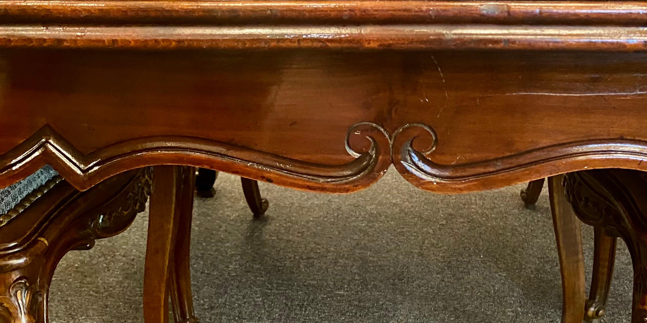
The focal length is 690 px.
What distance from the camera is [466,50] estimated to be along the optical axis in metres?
0.43

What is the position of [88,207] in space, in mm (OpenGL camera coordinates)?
(-240, -47, -742)

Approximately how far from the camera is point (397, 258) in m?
1.39

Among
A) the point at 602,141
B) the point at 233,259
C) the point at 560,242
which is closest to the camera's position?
the point at 602,141

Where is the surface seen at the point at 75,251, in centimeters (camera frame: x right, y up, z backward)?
(-51, -18, -149)

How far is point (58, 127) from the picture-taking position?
52cm

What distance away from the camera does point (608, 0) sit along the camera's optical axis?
0.40m

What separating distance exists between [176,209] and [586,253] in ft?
2.87

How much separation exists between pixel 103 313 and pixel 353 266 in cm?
46

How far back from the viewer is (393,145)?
49 centimetres

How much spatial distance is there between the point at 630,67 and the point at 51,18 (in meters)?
0.38

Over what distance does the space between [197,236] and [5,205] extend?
86cm

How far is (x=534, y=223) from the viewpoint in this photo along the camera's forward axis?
1505 millimetres

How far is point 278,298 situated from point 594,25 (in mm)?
972

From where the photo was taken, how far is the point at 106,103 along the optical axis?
0.51 metres

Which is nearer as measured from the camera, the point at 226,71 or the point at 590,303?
the point at 226,71

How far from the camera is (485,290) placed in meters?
1.28

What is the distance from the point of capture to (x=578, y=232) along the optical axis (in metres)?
1.02

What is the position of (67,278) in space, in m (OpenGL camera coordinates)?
(-0.48, -0.22, -1.38)

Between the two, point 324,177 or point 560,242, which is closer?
point 324,177

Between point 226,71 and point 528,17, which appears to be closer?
point 528,17

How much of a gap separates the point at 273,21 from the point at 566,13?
180mm

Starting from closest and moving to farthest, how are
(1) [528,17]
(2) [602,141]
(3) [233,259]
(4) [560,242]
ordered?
(1) [528,17], (2) [602,141], (4) [560,242], (3) [233,259]
